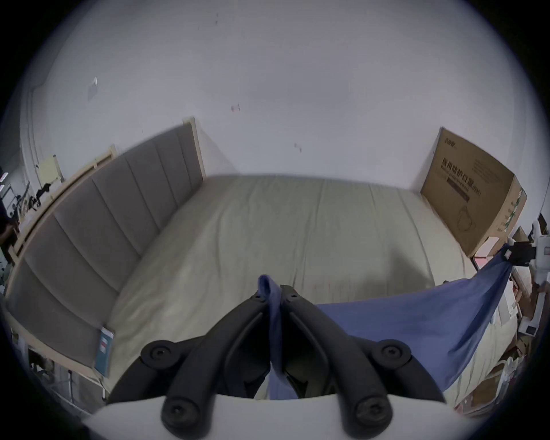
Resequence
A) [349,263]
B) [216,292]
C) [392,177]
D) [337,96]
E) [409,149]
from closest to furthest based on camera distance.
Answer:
1. [216,292]
2. [349,263]
3. [337,96]
4. [409,149]
5. [392,177]

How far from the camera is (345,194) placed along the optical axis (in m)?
0.765

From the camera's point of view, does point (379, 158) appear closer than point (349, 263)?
No

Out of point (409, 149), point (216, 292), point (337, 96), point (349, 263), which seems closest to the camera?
point (216, 292)

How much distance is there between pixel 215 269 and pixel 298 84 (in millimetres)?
864

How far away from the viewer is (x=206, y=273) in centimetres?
44.3

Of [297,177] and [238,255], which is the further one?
[297,177]

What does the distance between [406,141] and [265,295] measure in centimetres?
109.8

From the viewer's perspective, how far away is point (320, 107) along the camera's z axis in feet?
2.187

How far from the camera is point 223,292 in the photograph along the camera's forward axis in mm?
400

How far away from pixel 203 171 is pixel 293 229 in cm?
71.7

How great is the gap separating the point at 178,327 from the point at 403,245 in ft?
2.580

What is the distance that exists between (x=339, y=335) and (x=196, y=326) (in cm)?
40.8

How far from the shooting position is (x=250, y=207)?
0.686 m

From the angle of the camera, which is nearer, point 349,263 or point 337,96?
point 349,263

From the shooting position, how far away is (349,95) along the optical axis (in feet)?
1.962

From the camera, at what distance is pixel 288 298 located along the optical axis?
0.288 ft

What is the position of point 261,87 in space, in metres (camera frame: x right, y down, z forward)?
(-0.070, -0.657, 0.625)

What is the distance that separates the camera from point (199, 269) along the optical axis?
0.451 meters

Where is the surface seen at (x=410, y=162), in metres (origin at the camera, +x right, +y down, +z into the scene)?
(0.851, -0.366, 0.756)

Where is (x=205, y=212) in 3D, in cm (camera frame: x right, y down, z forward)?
(-30.2, -3.4, 66.4)

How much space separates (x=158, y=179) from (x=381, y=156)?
1147 mm

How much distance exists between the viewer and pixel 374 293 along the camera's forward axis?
14.92 inches
